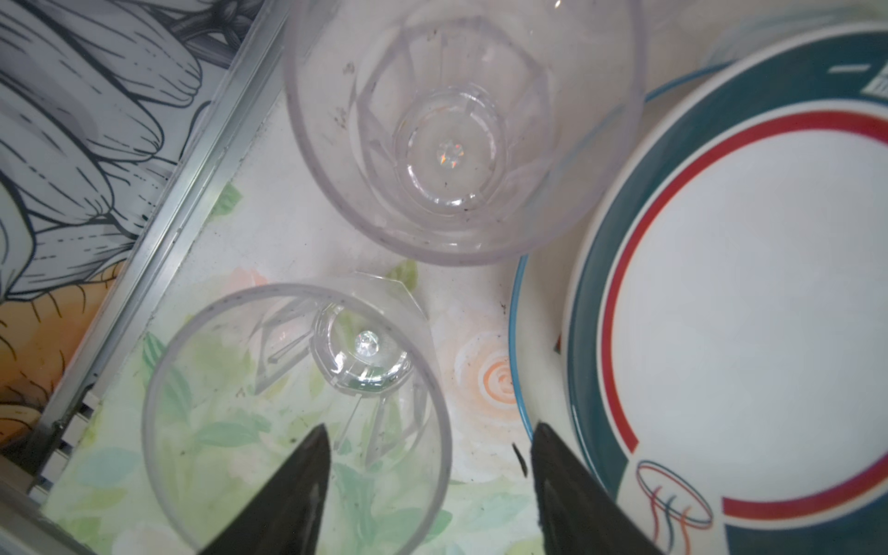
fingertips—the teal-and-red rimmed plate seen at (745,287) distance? 15.4 cm, roughly.
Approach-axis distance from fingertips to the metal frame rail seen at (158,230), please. About 14.5 cm.
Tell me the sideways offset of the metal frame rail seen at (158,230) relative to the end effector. Looks like 18.8 cm left.
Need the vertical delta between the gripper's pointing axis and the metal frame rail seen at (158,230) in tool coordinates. 1.2 cm up.
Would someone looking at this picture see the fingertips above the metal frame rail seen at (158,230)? No.
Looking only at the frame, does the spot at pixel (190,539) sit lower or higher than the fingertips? The spot at pixel (190,539) is lower in the frame.
